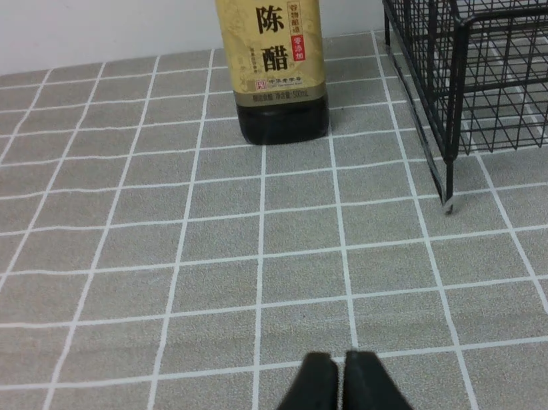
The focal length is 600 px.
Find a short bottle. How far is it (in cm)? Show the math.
Pixel: (269, 26)
Edge pixels: (230, 73), (323, 64)
Size in the image = √((323 − 230)² + (73 − 64)²) = 93 px
True size ≈ 6.1 cm
Distance = focal length × true size / size in the image = 600 × 6.1 / 93 = 39.4 cm
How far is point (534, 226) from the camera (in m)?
0.35
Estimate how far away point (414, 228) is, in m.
0.36
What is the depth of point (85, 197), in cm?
40.1
